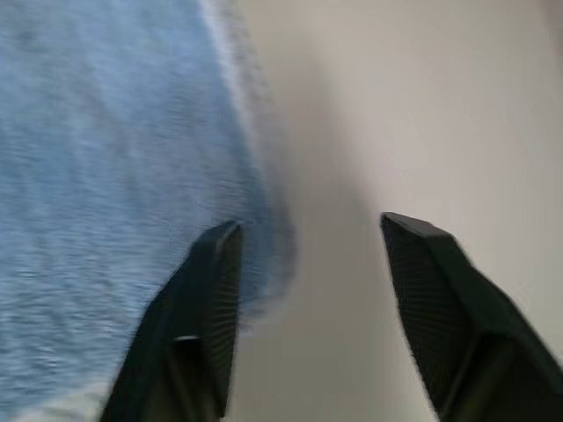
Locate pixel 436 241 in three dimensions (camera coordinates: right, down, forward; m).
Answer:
(0.035, 0.007, 0.075)

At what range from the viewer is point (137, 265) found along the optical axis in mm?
98

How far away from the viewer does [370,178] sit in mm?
154

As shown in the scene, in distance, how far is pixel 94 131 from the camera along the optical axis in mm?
103

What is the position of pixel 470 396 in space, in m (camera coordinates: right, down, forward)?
(0.036, 0.034, 0.063)

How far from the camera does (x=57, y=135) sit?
0.099 meters

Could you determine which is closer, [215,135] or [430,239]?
[430,239]

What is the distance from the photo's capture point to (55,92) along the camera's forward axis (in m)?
0.102

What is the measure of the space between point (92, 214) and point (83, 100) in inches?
1.42

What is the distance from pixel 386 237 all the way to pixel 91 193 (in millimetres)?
85

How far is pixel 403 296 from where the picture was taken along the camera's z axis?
8.7 cm

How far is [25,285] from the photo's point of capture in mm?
87

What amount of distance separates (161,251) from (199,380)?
4.6 cm

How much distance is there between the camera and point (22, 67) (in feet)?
0.327

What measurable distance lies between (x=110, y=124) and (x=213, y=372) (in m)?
0.080

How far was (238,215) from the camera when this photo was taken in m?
0.112

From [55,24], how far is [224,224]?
83 millimetres

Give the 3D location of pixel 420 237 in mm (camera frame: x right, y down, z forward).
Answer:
(32, 6, 76)

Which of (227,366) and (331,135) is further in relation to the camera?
(331,135)

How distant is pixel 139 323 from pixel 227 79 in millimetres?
93

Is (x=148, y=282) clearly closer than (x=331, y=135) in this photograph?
Yes
